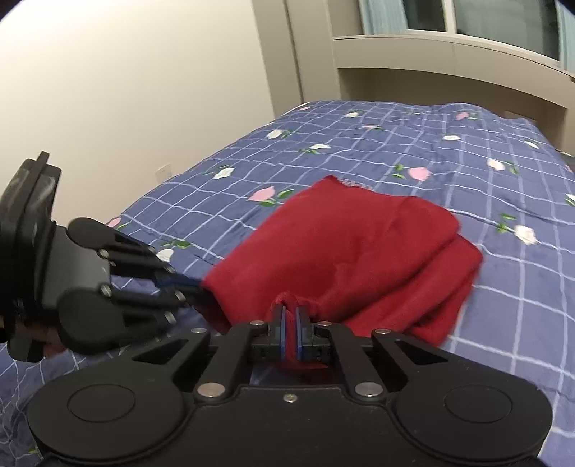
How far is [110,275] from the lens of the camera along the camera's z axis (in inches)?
6.52

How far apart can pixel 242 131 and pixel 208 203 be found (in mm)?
1352

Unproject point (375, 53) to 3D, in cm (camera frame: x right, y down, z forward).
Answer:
(46.5, -106.1, 113.5)

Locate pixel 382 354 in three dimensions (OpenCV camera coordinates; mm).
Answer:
(29, 34, 77)

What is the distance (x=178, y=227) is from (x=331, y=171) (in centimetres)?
30.3

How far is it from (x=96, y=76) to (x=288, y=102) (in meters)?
1.262

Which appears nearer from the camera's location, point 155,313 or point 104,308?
point 104,308

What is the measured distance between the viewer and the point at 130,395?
0.154 feet

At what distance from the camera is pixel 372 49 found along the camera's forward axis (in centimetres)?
112.5

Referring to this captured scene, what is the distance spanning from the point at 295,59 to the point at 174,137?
0.909 metres

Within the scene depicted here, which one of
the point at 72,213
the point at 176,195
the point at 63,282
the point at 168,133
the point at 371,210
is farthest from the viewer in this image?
the point at 168,133

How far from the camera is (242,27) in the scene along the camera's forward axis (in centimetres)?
128.3

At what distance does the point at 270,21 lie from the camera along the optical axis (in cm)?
127.9

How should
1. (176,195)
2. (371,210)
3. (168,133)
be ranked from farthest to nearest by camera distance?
(168,133), (176,195), (371,210)

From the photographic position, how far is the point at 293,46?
1.351 meters

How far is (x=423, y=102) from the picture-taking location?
4.699ft

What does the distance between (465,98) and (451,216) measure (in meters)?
1.678

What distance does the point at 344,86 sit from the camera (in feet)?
4.702

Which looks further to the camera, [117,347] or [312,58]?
[312,58]

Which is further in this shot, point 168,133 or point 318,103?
point 168,133

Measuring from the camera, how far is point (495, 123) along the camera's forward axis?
58.4 cm

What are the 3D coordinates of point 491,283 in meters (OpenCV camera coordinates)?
(0.224, 0.041, 0.235)

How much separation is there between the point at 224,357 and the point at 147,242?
0.424 m
